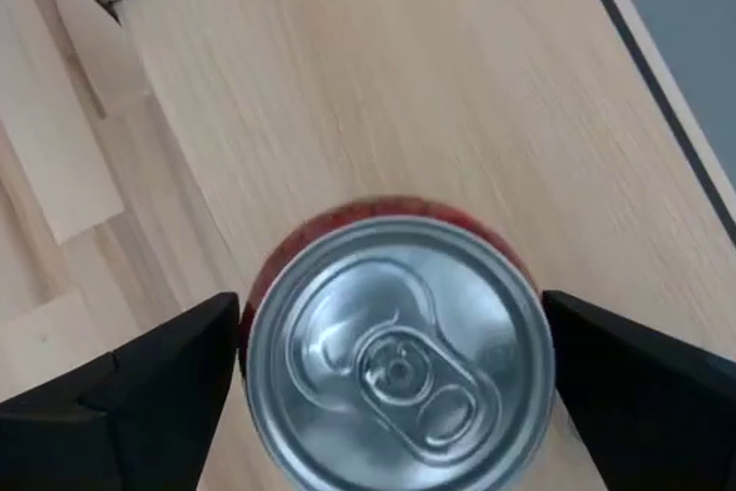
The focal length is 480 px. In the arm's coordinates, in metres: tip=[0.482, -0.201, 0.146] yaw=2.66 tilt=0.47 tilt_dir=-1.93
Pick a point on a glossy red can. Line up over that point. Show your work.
Glossy red can: at (388, 350)
Going straight down, the gripper lands at: (394, 306)
Gap right in the picture ~ -0.003 m
Gap up in the picture ~ -0.006 m
Picture right, in the arm's axes = (cos(yaw), sin(yaw)) = (cos(2.66), sin(2.66)) = (-0.886, 0.463)
Picture up, in the arm's axes = (-sin(yaw), cos(yaw)) = (-0.463, -0.886)
Move = gap right * picture right + gap up * picture up = -0.003 * (-0.886, 0.463) + (-0.006) * (-0.463, -0.886) = (0.005, 0.004) m
Goal = tip + move = (0.482, -0.201) + (0.005, 0.004) = (0.487, -0.197) m
Distance to move = sqrt(0.005**2 + 0.004**2) = 0.006 m
Lined up to begin with (within 0.02 m)? 0.006 < 0.02, so yes
